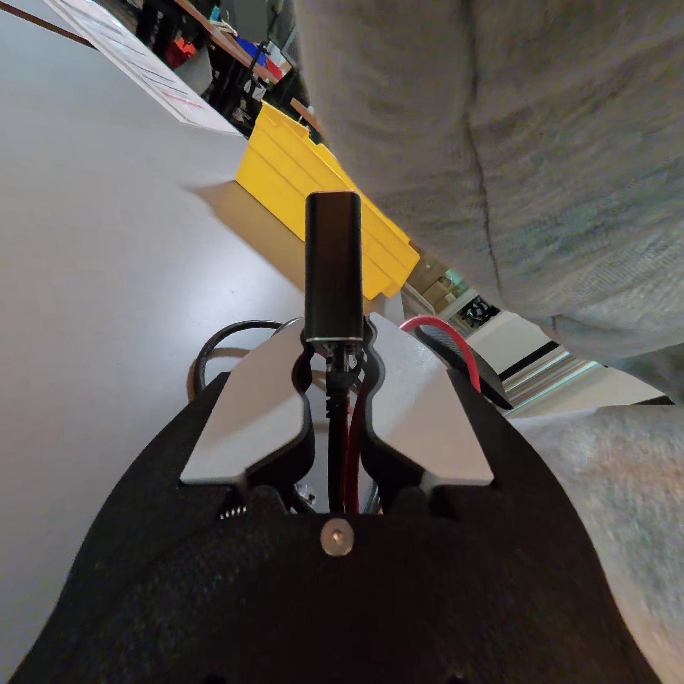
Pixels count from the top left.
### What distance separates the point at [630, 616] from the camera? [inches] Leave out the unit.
7.0

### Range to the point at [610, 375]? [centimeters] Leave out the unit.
218.2

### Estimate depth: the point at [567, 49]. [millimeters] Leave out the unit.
52

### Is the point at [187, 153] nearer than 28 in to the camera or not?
yes

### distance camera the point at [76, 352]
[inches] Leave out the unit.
5.2

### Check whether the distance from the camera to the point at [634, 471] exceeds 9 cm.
yes

